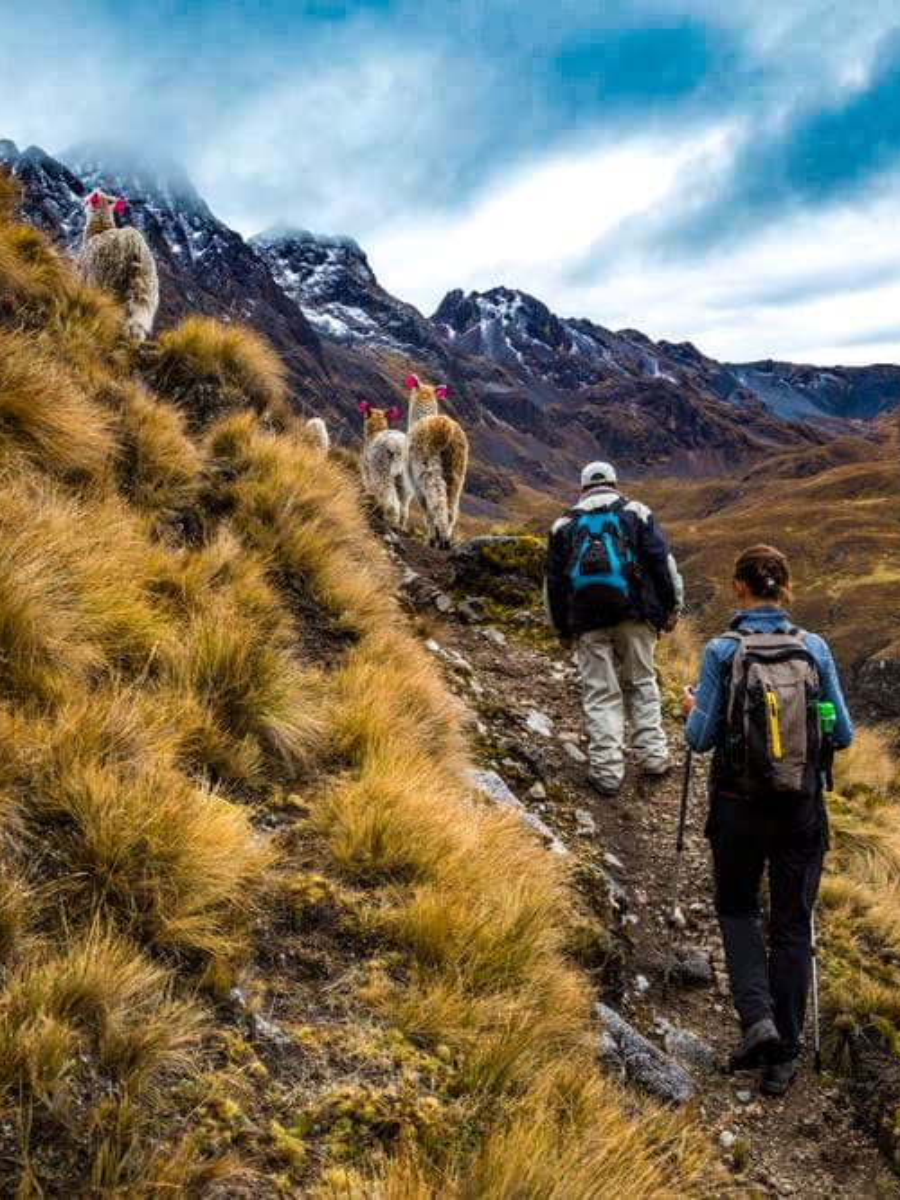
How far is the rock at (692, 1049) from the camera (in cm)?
454.7
